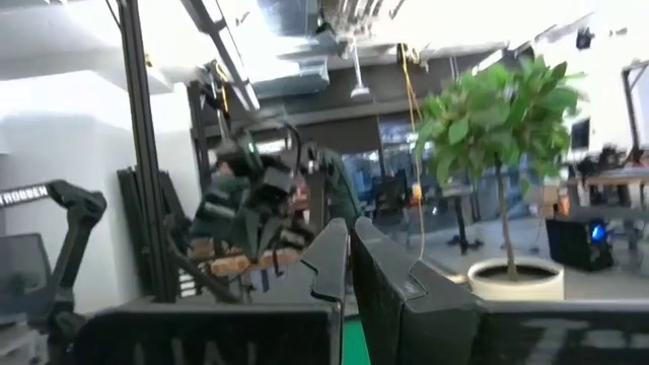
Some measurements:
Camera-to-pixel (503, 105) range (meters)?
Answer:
0.41
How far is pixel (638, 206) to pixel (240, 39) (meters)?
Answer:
4.19
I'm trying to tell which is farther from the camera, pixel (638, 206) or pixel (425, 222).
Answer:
pixel (425, 222)
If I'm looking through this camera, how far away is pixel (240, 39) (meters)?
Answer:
3.67
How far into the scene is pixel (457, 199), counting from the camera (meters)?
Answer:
4.32
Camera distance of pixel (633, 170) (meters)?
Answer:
2.81
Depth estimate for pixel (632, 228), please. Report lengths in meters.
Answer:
2.96
